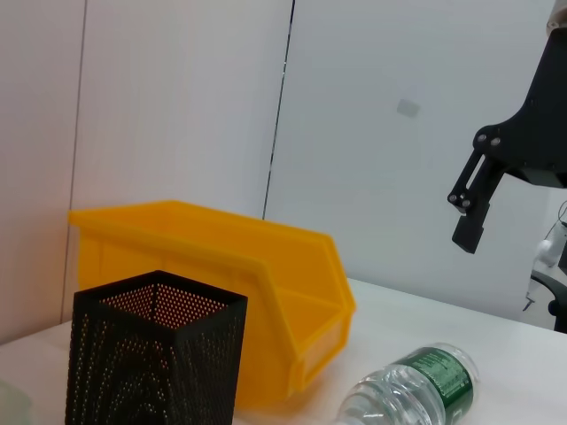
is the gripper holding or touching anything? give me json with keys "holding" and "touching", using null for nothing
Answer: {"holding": null, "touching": null}
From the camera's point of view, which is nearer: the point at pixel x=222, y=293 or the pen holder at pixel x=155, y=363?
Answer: The pen holder.
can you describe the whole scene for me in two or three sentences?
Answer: a black mesh container stands in front of a yellow-orange plastic bin on a white surface, with a clear plastic bottle with a green label lying on its side nearby. pale walls or panels rise behind them. black gripper parts come in from the right edge.
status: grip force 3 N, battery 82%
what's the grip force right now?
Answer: the grip force is 3 N.
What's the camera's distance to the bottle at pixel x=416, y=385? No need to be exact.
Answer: 37 cm.
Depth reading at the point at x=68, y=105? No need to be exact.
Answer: 48 cm.
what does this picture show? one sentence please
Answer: it shows a black mesh container, a yellow-orange bin and a clear bottle lying on a white surface, with part of a black gripper at the right.
